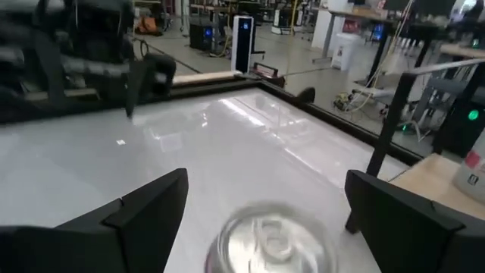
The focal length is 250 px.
Input: From the wrist cam's point of view, where is the silver can at [271, 240] relative to the gripper's aim, horizontally and vertically? Tell me briefly.
Output: That's 2 centimeters to the right and 14 centimeters down.
Input: Robot, how far forward along the tool axis is the silver can at [271, 240] from your fingertips? Tell me briefly.
Output: Approx. 11 centimeters.
